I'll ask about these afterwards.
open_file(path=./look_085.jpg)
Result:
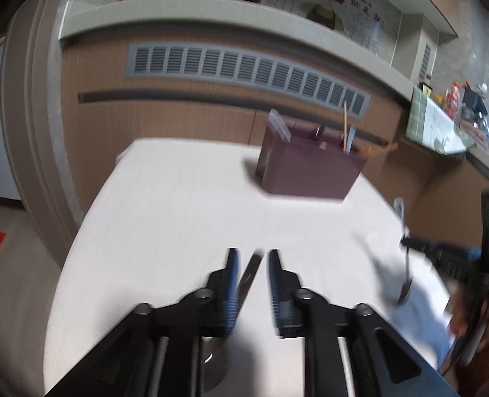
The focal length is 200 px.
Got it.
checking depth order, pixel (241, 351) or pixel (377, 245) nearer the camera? Pixel (241, 351)
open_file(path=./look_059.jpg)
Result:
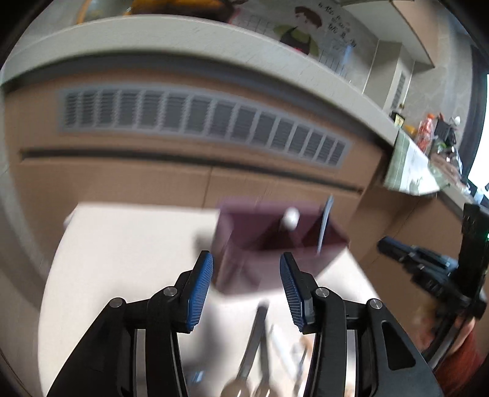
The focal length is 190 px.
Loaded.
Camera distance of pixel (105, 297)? 6.7in
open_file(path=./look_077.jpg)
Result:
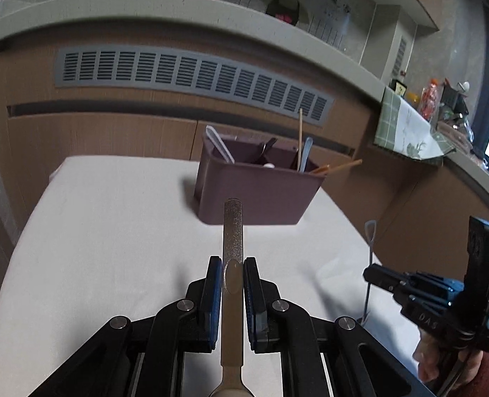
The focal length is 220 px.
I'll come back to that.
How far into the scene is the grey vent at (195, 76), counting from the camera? 13.6in
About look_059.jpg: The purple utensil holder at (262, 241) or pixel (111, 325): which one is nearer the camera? Pixel (111, 325)
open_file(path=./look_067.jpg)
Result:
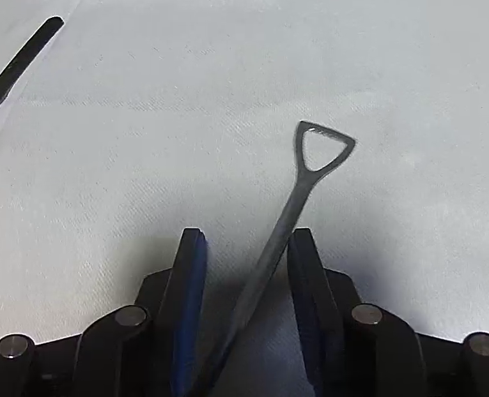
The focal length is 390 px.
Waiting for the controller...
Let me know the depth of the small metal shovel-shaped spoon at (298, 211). 5.4in
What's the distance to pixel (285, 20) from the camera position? 7.2in
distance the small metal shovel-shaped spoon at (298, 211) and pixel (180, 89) 2.9in
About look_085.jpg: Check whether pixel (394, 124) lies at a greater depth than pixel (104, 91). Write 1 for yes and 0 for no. 1
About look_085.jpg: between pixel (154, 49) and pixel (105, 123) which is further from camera Pixel (105, 123)
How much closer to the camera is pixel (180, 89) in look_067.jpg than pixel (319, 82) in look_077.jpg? 10.0in
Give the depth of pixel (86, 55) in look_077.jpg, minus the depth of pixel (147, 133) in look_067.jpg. 3.4in
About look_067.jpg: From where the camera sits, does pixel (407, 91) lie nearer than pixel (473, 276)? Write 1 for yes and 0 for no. 0
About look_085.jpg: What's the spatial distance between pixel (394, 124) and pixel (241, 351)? 26.9in
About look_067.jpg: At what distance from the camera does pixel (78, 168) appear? 5.9in
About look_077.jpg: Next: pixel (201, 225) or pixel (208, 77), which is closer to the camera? Pixel (201, 225)
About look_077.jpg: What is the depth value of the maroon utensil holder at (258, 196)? 12.0in
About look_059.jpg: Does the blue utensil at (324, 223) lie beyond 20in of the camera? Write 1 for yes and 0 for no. 0
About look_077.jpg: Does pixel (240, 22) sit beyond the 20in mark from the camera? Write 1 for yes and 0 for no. 0
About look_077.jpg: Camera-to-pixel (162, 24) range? 10.4in
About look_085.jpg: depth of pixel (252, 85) 15.1in
